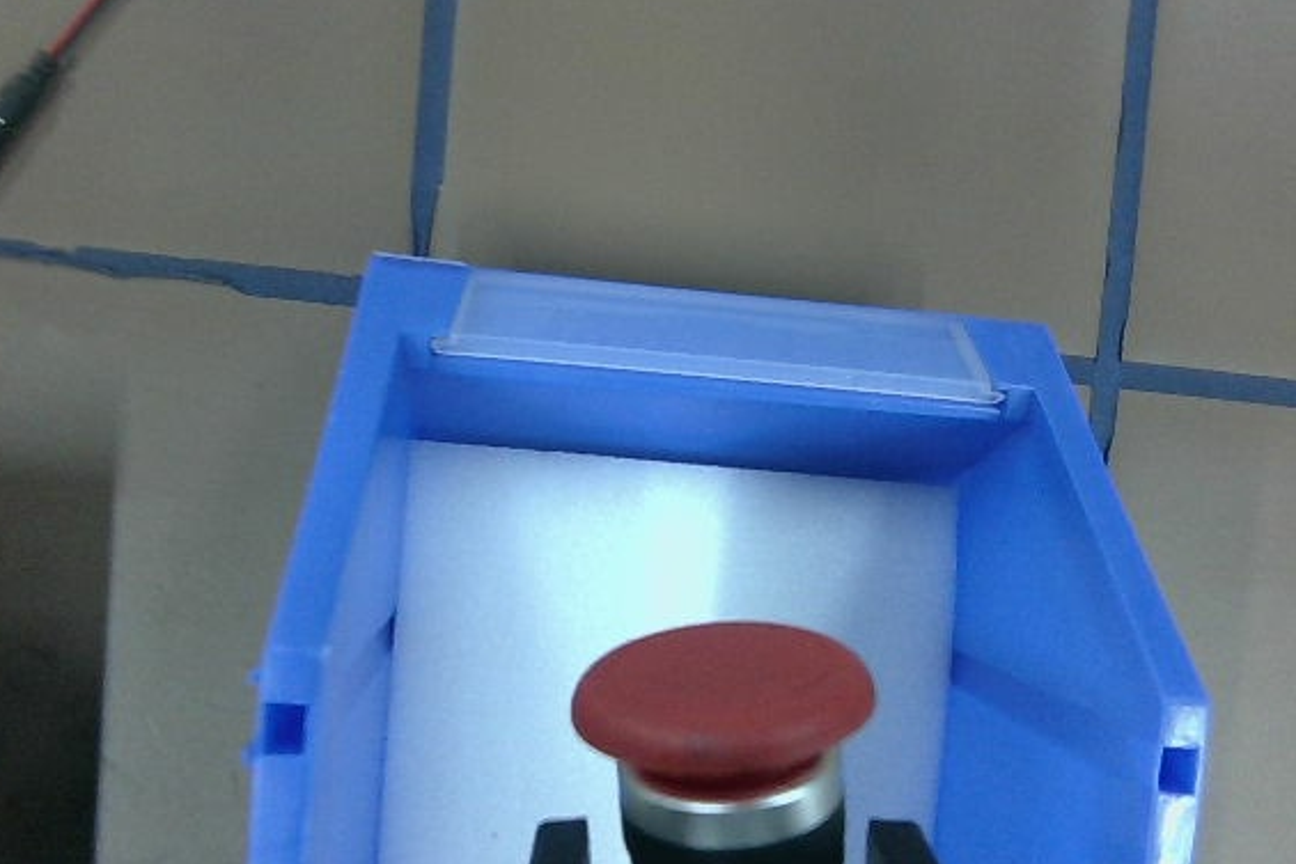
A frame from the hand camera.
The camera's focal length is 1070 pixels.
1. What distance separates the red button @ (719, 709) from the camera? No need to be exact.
14 centimetres.
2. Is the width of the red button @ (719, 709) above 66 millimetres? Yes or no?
No.
